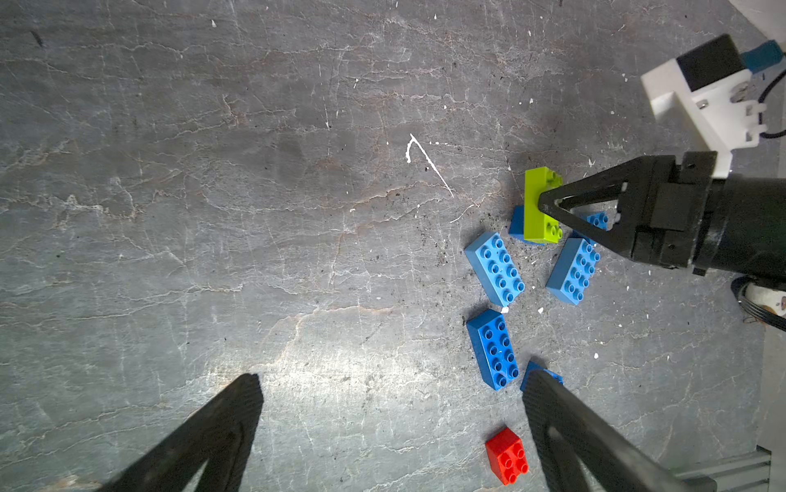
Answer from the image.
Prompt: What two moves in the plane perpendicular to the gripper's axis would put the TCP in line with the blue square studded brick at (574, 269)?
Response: right 20.1 centimetres, down 7.9 centimetres

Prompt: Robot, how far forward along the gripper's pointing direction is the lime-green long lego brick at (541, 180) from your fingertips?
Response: 18.2 centimetres

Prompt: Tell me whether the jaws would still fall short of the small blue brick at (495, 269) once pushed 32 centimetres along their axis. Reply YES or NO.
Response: NO

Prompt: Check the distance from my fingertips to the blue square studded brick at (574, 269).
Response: 28.8 centimetres

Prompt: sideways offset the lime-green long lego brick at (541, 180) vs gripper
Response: right 13.7 centimetres

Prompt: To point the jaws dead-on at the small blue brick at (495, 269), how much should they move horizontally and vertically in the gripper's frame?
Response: right 9.9 centimetres, down 5.7 centimetres

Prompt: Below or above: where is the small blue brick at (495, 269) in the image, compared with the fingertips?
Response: above

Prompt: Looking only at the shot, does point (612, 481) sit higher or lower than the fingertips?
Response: lower

